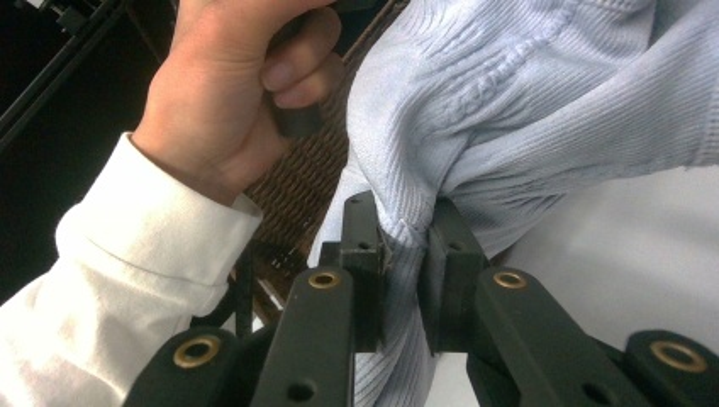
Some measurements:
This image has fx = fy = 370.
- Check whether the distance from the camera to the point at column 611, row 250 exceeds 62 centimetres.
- no
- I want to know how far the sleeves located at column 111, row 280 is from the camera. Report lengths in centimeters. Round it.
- Its depth is about 17 centimetres.
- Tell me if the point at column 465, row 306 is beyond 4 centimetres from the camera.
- yes
